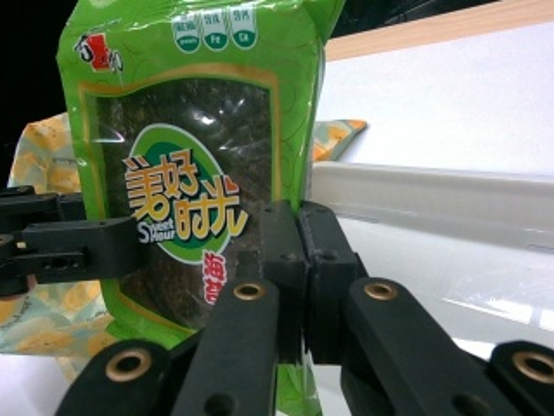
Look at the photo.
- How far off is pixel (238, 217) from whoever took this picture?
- 4.9 in
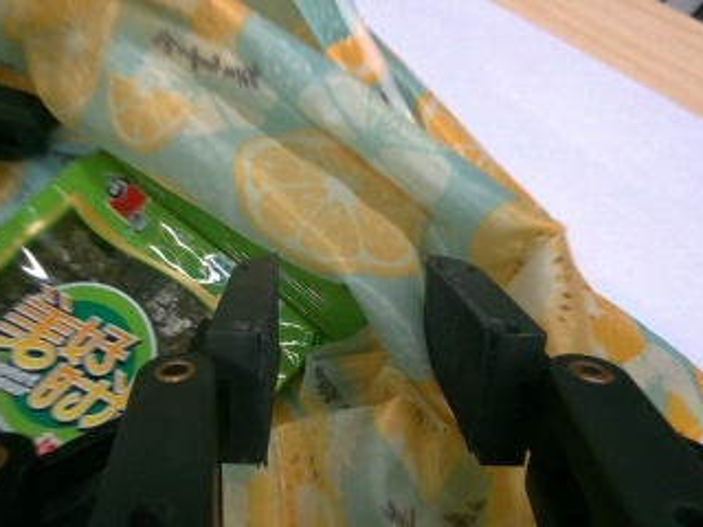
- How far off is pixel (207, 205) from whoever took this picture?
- 5.3 in
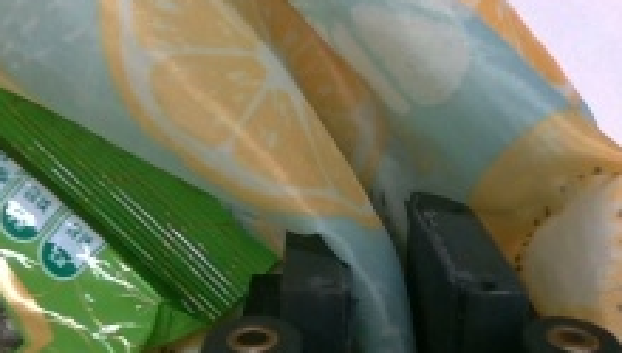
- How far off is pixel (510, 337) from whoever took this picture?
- 2.7 in
